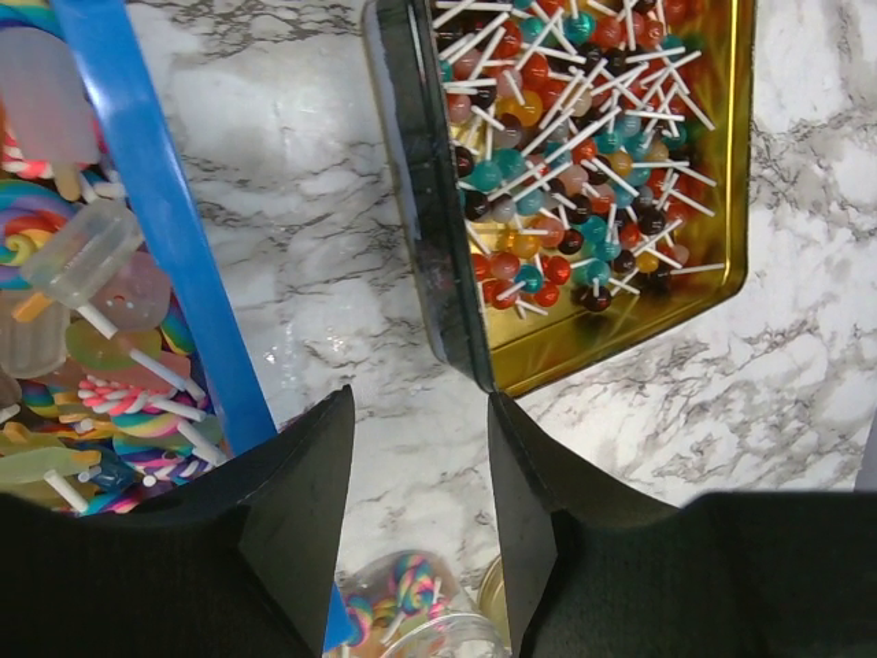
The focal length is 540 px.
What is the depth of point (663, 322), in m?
0.28
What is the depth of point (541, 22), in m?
0.23
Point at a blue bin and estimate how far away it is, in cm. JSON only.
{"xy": [96, 26], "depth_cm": 12.1}
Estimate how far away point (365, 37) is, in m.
0.22
